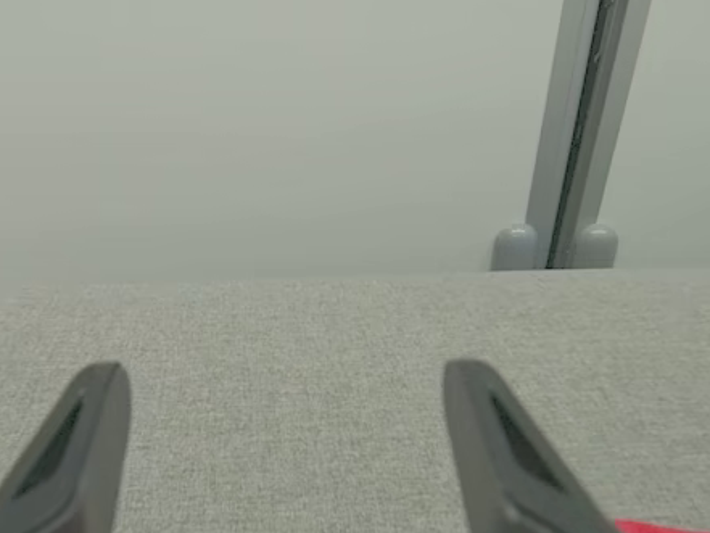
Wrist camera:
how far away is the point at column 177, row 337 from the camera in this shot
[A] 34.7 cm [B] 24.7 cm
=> A
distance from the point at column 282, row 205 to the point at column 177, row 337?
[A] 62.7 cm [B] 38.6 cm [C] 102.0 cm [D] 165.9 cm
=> B
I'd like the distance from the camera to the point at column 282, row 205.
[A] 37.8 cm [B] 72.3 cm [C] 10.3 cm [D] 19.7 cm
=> B
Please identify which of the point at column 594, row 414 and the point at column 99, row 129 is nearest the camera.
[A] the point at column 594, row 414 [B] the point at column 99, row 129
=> A
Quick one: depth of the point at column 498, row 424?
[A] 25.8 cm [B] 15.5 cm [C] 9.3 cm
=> C
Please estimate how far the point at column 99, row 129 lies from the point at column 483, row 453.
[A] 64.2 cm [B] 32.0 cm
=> A
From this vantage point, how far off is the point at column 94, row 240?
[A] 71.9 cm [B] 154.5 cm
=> A
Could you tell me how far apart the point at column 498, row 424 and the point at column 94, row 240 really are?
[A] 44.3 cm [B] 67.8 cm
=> B
